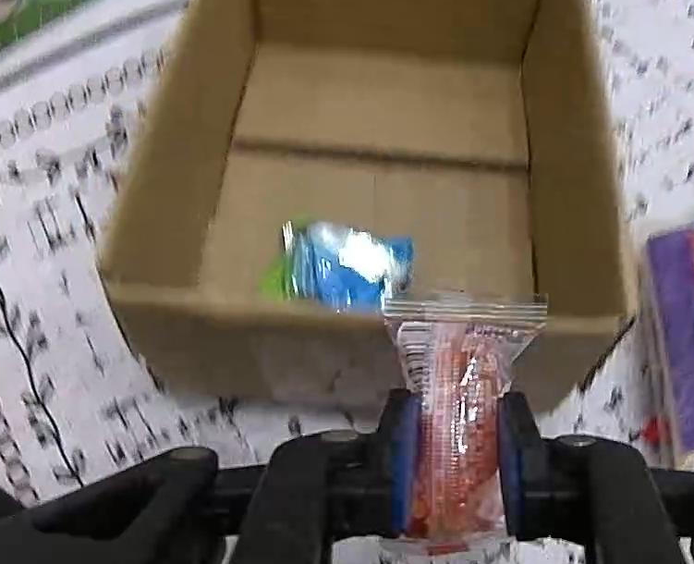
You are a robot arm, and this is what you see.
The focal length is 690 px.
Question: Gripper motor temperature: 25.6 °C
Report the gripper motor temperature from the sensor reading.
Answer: 25.6 °C

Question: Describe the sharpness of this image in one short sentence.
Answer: The image is somewhat blurry and lacks fine detail.

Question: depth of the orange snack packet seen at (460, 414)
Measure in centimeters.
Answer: Looks like 13.1 centimeters.

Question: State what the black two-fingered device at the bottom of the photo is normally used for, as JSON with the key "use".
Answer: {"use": "gripping and moving objects"}

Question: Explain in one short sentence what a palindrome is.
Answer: A palindrome is a word or phrase that reads the same forwards and backwards.

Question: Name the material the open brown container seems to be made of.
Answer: Corrugated cardboard

